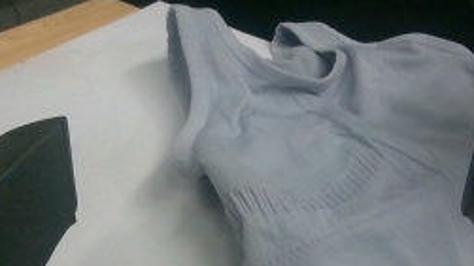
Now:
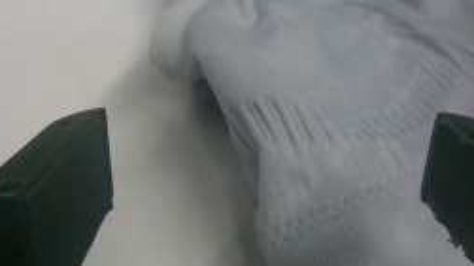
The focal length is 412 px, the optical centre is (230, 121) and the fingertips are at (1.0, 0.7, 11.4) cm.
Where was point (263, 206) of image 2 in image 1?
[247, 256]
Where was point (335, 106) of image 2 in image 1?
[292, 189]
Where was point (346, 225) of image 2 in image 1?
[298, 264]
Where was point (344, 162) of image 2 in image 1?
[296, 225]
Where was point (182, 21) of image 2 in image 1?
[191, 139]
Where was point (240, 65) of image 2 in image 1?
[229, 167]
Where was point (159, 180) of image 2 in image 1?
[178, 248]
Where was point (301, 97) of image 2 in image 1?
[268, 185]
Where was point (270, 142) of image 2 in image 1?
[249, 215]
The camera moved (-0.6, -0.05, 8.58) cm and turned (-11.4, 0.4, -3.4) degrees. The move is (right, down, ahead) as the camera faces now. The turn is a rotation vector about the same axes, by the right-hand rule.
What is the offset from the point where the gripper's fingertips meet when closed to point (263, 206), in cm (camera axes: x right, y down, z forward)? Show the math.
Same point in image 1: (247, 256)
Lens distortion: small
Without the rotation = (247, 256) rotated by (11.4, -0.4, 3.4) degrees = (238, 170)
Disparity in y = 170 - 206 = -36 px
Pixels from centre = 170 - 121 = 49 px
Depth = (focal length · move down - pixels from centre · move ahead) / disparity = (412 · (-0.05) - 49 · 8.58) / (-36) = (-20.6 - 420.42) / (-36) = -441.02 / (-36) = 12.3 cm
Right of the camera = (x - centre x) · depth / focal length = (263 - 230) · 12.3 / 412 = 1.0 cm
Down from the camera = (y - centre y) · depth / focal length = (206 - 121) · 12.3 / 412 = 2.5 cm
Offset = (right, down, depth) - fingertips = (1.0, 2.5, 12.3) - (1.0, 0.7, 11.4) = (0.0, 1.8, 0.9) cm
Between the fingers? no
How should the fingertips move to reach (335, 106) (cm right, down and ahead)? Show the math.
Same point in image 1: (292, 189)
Lens distortion: small
Without the rotation = (292, 189) rotated by (11.4, -0.4, 3.4) degrees = (287, 110)
Disparity in x = 287 - 335 = -48 px
Pixels from centre = 287 - 230 = 57 px
Depth = (focal length · move right - pixels from centre · move ahead) / disparity = (412 · (-0.6) - 57 · 8.58) / (-48) = (-247.2 - 489.06) / (-48) = -736.26 / (-48) = 15.3 cm
Right of the camera = (x - centre x) · depth / focal length = (335 - 230) · 15.3 / 412 = 3.9 cm
Down from the camera = (y - centre y) · depth / focal length = (106 - 121) · 15.3 / 412 = -0.6 cm
Offset = (right, down, depth) - fingertips = (3.9, -0.6, 15.3) - (1.0, 0.7, 11.4) = (2.9, -1.3, 3.9) cm
Between the fingers? no
